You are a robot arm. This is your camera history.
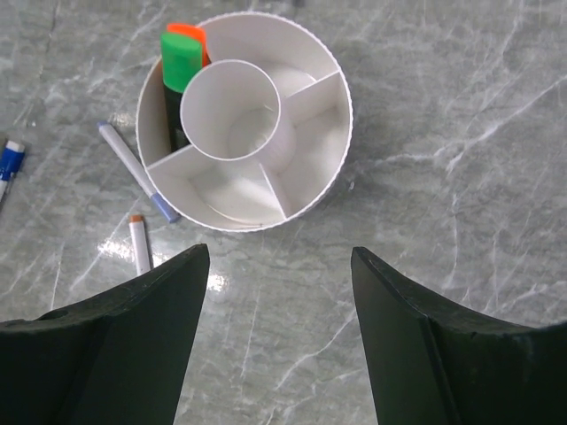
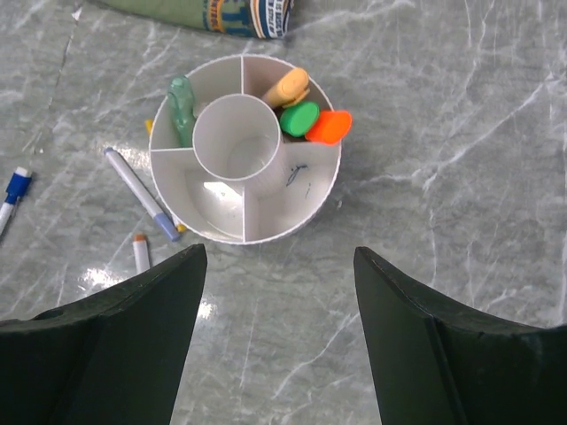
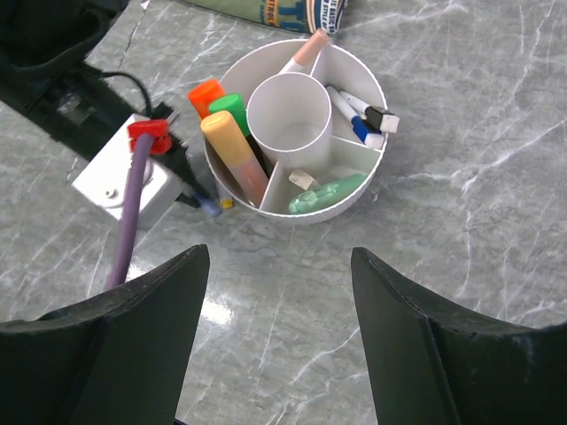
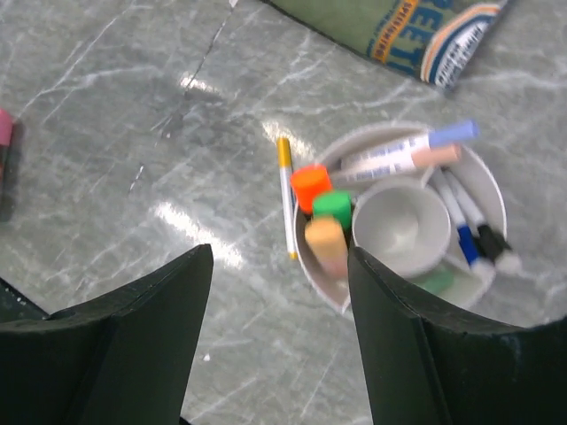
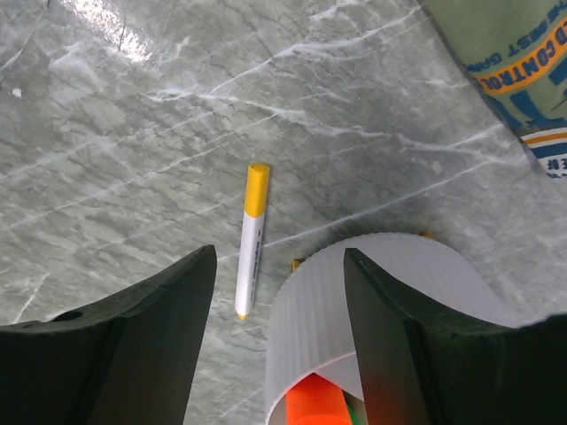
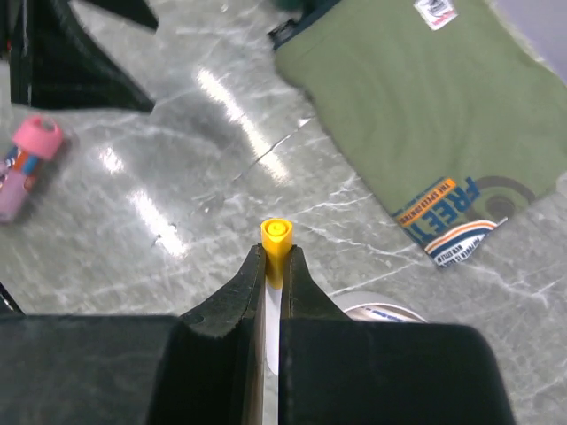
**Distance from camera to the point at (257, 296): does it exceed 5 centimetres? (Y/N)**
Y

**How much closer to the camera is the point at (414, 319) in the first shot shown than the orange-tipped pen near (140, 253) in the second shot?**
27.9 centimetres

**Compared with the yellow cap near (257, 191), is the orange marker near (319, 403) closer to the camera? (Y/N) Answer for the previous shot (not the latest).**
Y

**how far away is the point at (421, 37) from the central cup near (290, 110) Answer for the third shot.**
18.3 centimetres

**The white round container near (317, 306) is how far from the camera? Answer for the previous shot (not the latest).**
17.6 centimetres

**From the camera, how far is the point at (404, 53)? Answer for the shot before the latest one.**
17.2 centimetres

